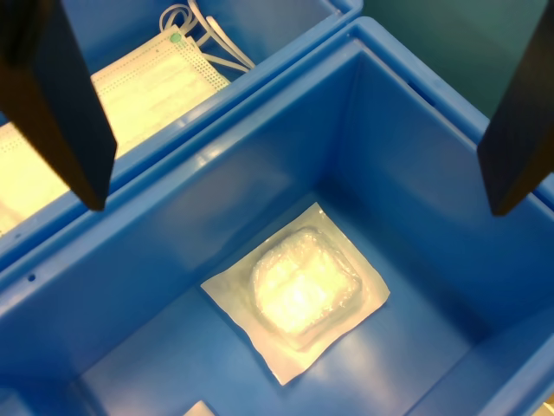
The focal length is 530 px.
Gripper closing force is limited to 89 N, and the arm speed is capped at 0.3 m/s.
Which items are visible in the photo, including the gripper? Blue bins, a sealed packet, face masks, dark gripper fingers
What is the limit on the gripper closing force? 89 N
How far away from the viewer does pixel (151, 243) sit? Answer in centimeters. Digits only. 22.9
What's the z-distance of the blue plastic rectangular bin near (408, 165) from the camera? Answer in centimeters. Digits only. 25.9
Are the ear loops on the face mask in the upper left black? No, they are white.
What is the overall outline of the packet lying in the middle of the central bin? The packet has a roughly square outline.
